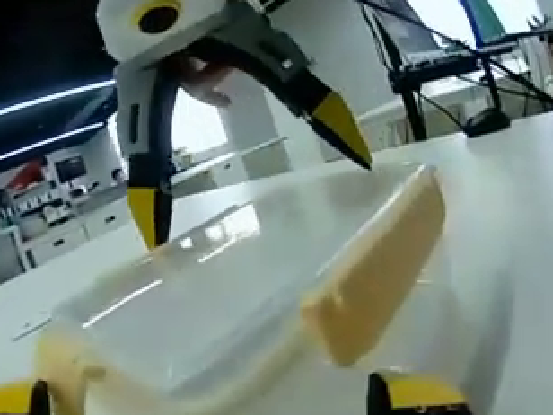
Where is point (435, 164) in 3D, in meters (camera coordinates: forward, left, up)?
(0.517, -0.235, 0.061)

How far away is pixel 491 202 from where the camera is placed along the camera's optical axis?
1.022 ft

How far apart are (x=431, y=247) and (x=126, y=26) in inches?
7.45

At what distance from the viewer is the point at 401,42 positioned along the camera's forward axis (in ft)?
2.542

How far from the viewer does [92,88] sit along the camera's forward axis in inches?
197.06

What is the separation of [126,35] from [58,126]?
591.8cm

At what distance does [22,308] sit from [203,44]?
540 millimetres

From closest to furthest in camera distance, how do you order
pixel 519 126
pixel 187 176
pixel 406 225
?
pixel 406 225, pixel 519 126, pixel 187 176

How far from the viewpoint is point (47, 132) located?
4957mm

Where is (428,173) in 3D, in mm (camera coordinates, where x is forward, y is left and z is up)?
(173, -74, 16)

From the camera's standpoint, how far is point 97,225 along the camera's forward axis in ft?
7.805

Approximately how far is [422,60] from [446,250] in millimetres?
694

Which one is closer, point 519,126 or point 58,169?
point 519,126

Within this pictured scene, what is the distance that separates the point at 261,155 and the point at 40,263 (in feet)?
9.833

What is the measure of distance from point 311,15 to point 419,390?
18.140 feet

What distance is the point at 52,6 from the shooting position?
269.6 cm

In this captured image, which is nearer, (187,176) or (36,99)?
(187,176)

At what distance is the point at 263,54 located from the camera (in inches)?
8.62

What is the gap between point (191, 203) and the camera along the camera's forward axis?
1.040 meters

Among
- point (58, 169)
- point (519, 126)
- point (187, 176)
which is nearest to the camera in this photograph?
point (519, 126)

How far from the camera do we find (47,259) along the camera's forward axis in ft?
6.793

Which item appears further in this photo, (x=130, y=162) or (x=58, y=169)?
(x=58, y=169)

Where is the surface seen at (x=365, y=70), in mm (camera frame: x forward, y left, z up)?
(4755, -1244, 1794)
